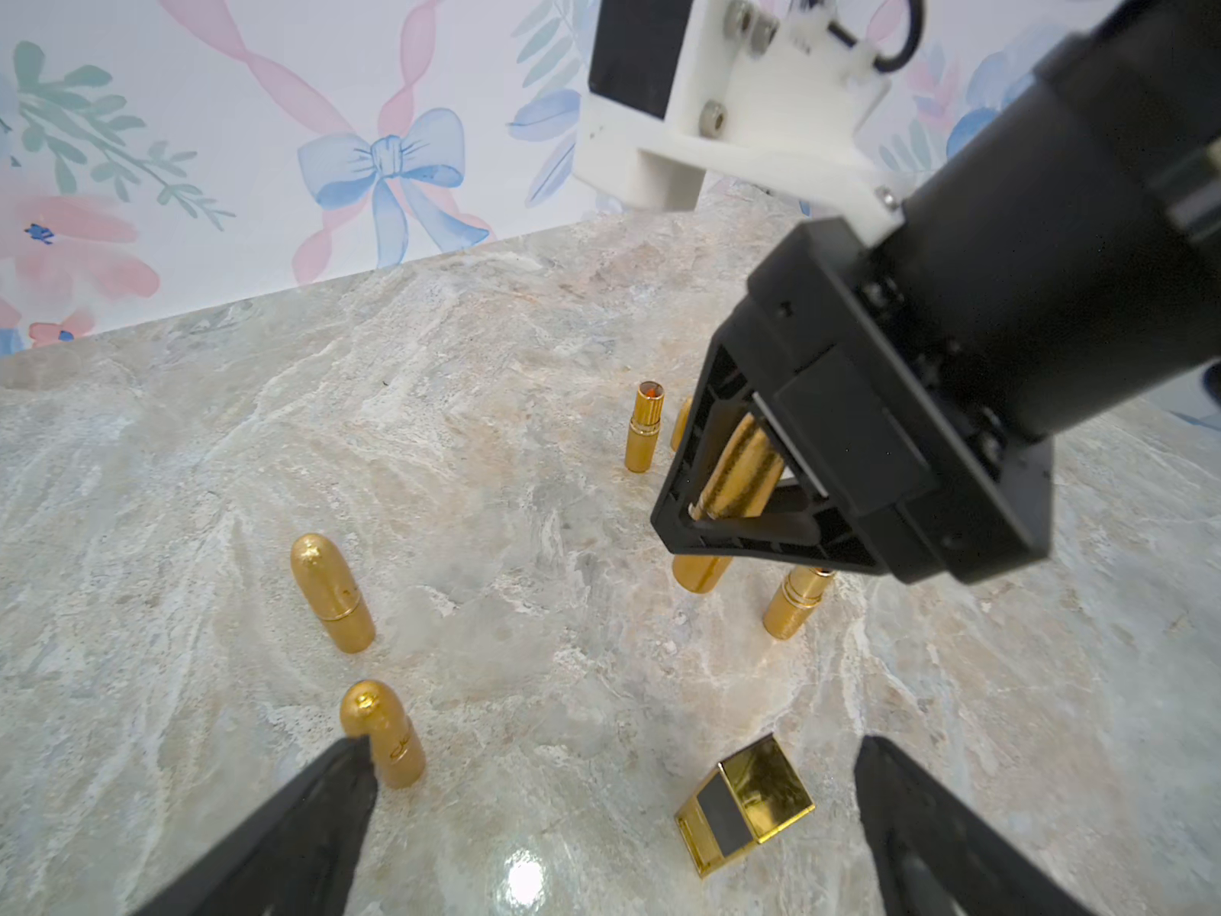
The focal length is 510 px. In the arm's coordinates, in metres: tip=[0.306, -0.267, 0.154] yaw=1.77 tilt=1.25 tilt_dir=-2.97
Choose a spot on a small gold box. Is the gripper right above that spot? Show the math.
Small gold box: pixel (745, 794)
Spot straight below the gripper: (582, 886)
Offset right in the picture ≈ 0.047 m
Offset up in the picture ≈ 0.013 m
Picture right, in the arm's axes = (cos(yaw), sin(yaw)) = (cos(1.77), sin(1.77)) = (-0.198, 0.980)
Picture up, in the arm's axes = (-sin(yaw), cos(yaw)) = (-0.980, -0.198)
Move = offset right × picture right + offset up × picture up = 0.047 × (-0.198, 0.980) + 0.013 × (-0.980, -0.198) = (-0.022, 0.043) m
Goal = tip + move = (0.306, -0.267) + (-0.022, 0.043) = (0.284, -0.224) m
Length of the move = √((-0.022)² + 0.043²) = 0.048 m
Lined up (within 0.02 m)? 0.048 ≥ 0.02, so no
